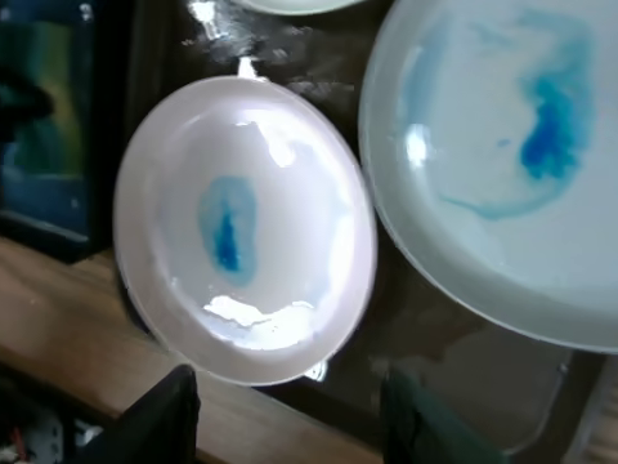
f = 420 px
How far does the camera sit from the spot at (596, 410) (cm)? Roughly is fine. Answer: 20 cm
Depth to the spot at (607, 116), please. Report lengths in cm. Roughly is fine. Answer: 18 cm
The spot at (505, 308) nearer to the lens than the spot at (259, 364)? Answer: yes
